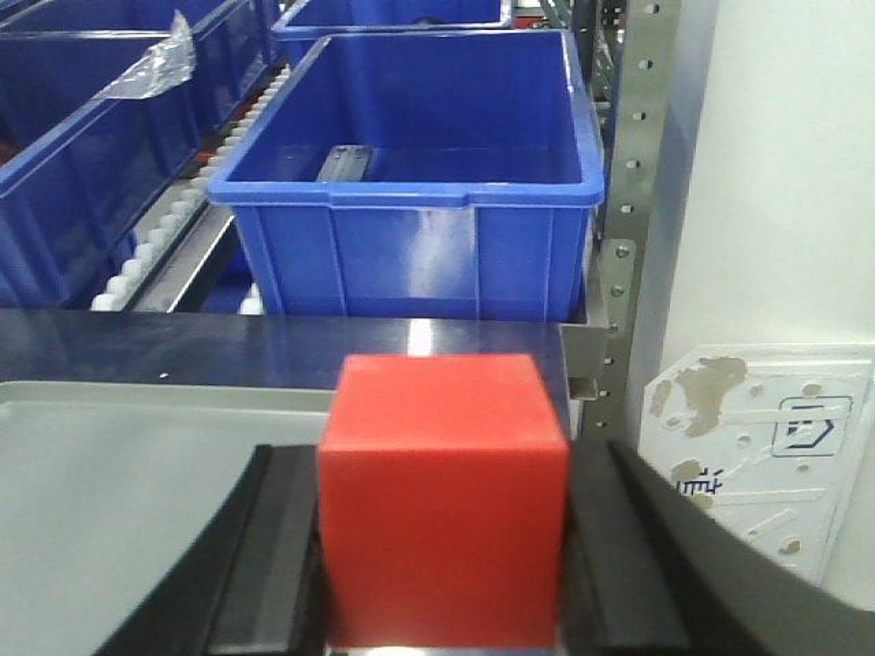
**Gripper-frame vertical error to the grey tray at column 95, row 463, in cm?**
down by 20.2 centimeters

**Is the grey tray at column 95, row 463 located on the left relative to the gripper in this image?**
yes

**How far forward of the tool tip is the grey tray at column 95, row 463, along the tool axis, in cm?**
30.5 centimeters

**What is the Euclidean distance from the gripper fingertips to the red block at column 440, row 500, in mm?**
29 millimeters

